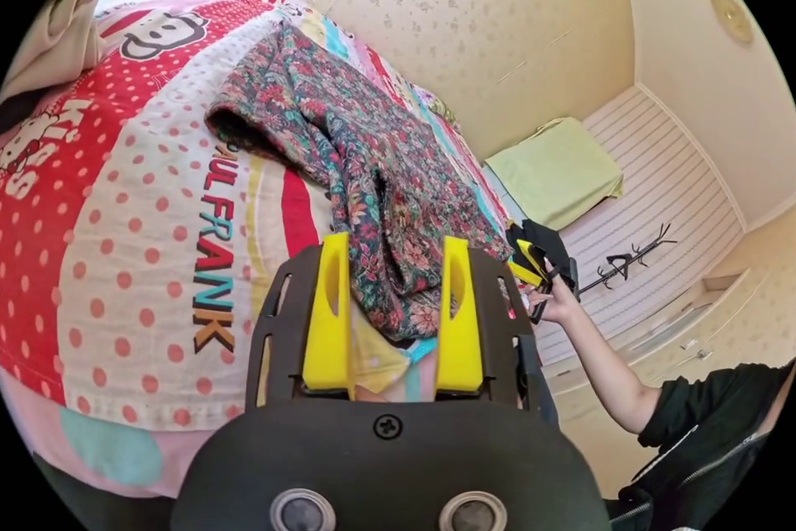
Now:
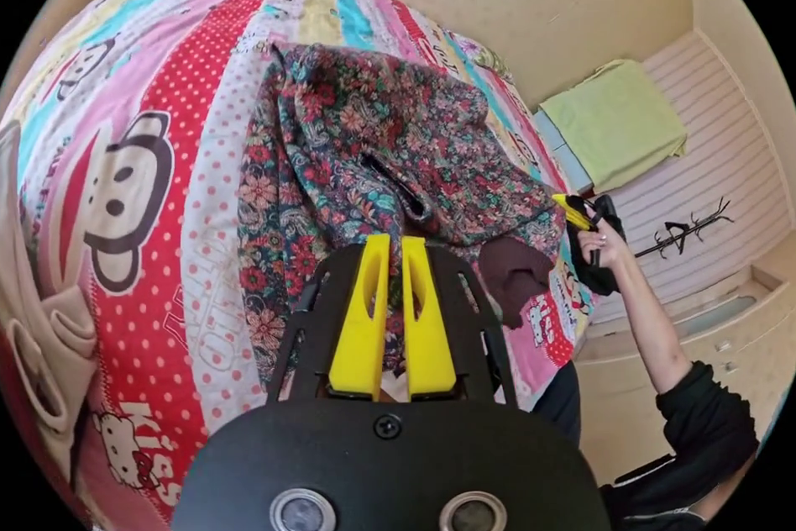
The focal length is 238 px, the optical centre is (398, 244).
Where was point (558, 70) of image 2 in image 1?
[503, 127]
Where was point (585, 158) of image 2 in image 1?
[526, 205]
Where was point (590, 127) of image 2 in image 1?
[531, 178]
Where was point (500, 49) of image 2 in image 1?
[452, 104]
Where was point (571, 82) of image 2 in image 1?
[515, 140]
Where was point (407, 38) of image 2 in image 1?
[374, 72]
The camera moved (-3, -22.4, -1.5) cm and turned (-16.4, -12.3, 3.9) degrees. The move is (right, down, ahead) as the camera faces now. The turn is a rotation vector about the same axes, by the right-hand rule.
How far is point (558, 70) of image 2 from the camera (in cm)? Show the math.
Match in image 1: (503, 127)
Lens distortion: too large to triangulate
Depth by eye ≈ 119.0 cm
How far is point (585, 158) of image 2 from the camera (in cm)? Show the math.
Match in image 1: (526, 205)
Lens distortion: too large to triangulate
Depth by eye ≈ 139.3 cm
